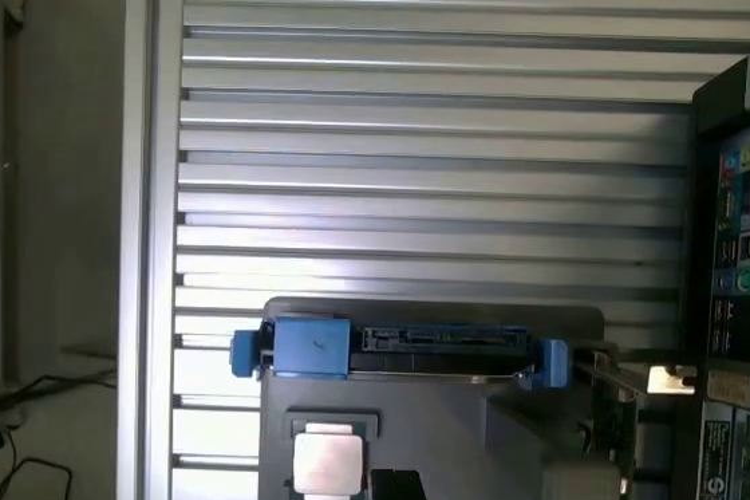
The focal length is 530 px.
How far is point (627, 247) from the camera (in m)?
0.33
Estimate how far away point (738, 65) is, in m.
0.28
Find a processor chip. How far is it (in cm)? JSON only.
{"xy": [328, 467], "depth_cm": 32.2}
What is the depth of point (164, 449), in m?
0.34
